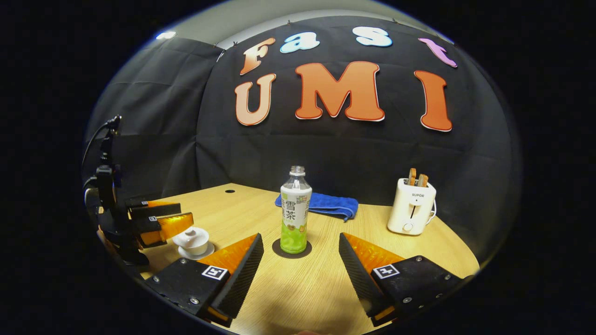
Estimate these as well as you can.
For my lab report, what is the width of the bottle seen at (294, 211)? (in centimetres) 4.7 centimetres or so.
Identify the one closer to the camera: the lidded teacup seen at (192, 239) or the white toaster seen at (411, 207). That would be the lidded teacup.
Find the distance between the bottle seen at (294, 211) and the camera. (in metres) 0.252 metres, roughly.
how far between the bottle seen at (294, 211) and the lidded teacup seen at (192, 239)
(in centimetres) About 21.2 centimetres, straight-line.
